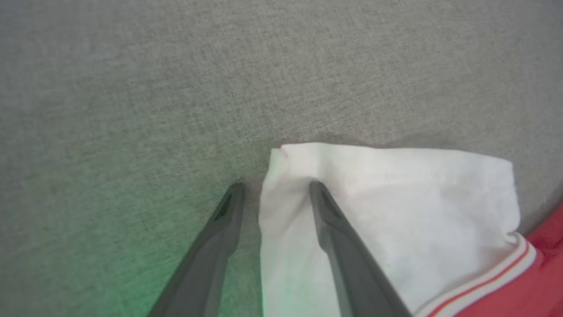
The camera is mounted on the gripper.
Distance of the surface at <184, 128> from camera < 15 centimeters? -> yes
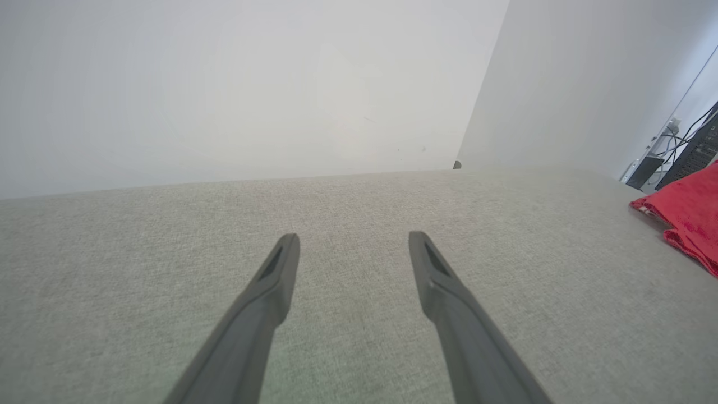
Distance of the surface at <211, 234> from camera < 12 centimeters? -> no
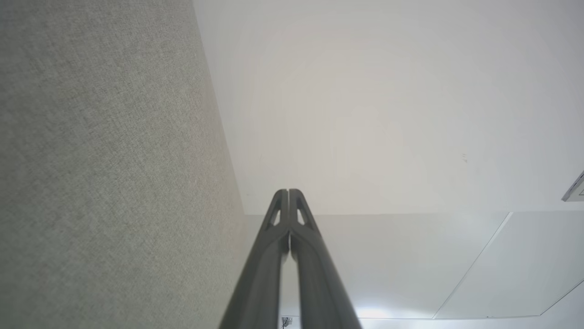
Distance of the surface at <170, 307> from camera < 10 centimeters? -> no
